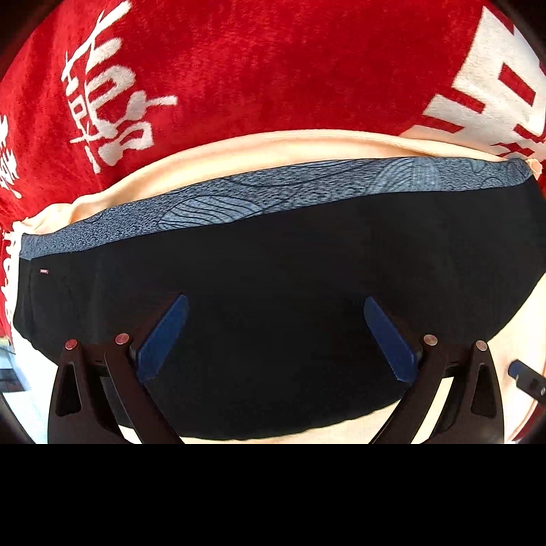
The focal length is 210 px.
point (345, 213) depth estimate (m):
0.157
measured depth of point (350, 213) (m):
0.157
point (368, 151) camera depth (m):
0.177
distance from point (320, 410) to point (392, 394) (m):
0.050
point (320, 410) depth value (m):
0.101
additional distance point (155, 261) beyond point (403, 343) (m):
0.095
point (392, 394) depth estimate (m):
0.091
